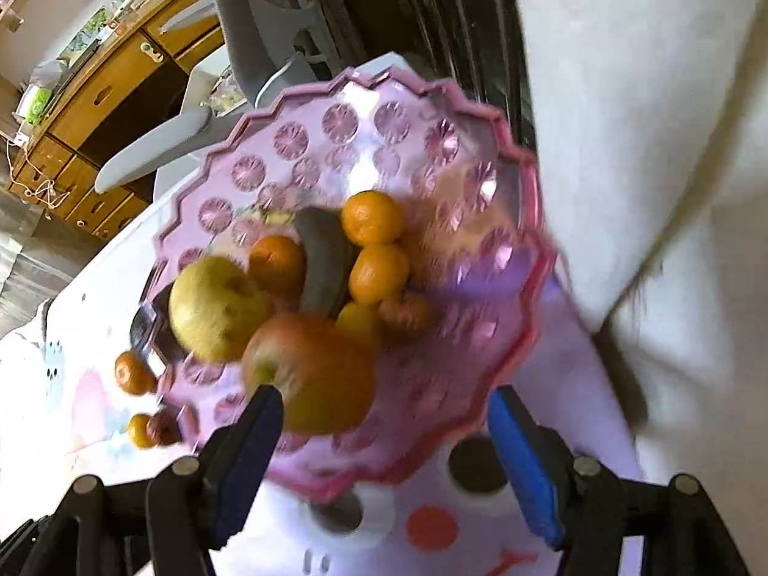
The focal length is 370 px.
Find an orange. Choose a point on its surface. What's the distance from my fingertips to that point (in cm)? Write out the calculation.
Where the fingertips would meet: at (387, 394), depth ≈ 12.9 cm
Orange: at (371, 215), depth ≈ 23.3 cm
Forward = object depth - fingertip depth = 23.3 - 12.9 = 10.4 cm
Right of the fingertips ≈ -0.9 cm
Down from the fingertips ≈ -8.5 cm
Total distance = sqrt(forward^2 + right^2 + down^2) = sqrt(10.4^2 + (-0.9)^2 + (-8.5)^2) = 13.5 cm
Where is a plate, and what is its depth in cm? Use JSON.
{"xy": [395, 133], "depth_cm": 25.0}
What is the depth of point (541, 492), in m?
0.070
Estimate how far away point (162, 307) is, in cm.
24.3
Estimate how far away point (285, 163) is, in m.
0.280
